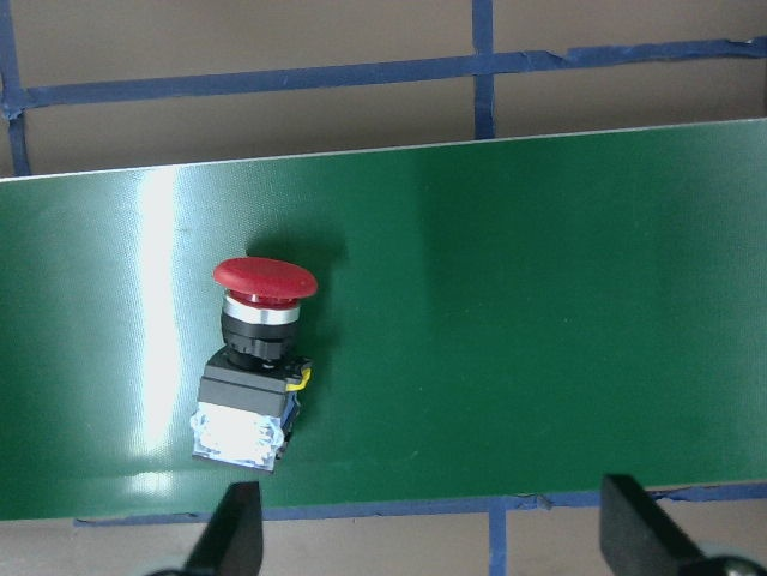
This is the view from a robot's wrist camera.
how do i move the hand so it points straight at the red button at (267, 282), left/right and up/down 5.5 centimeters to the left, 5.5 centimeters up
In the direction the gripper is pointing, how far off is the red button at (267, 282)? around 4.9 centimeters
